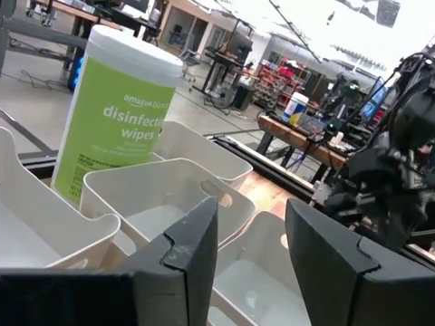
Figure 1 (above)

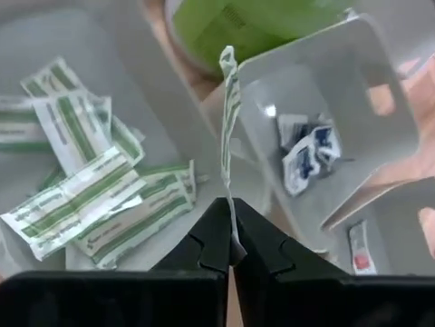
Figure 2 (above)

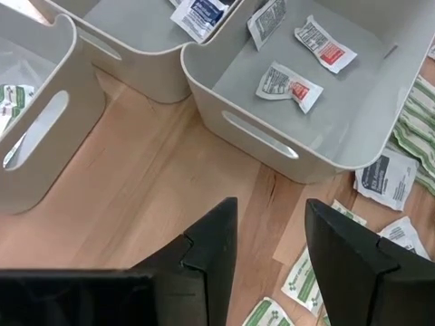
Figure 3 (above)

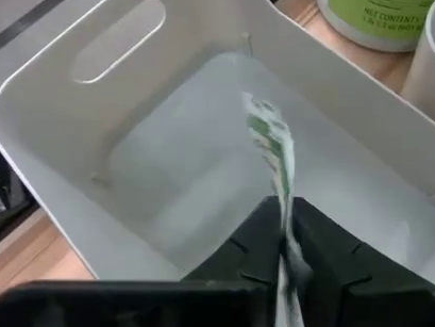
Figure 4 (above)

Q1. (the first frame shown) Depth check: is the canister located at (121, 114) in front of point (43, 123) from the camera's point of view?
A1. yes

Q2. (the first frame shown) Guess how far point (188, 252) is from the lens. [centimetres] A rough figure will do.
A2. 7

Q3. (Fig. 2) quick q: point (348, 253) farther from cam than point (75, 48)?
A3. yes

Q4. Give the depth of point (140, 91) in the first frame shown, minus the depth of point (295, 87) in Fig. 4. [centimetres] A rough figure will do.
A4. 11

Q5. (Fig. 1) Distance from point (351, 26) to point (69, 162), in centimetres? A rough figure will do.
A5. 517

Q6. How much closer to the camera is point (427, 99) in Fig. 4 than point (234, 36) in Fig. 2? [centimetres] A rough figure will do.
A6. 7

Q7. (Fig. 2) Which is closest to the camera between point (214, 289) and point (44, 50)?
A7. point (214, 289)

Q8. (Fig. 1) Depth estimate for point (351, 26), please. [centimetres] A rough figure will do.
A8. 449

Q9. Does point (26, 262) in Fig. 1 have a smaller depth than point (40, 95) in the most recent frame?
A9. no

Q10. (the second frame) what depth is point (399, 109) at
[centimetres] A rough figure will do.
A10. 29

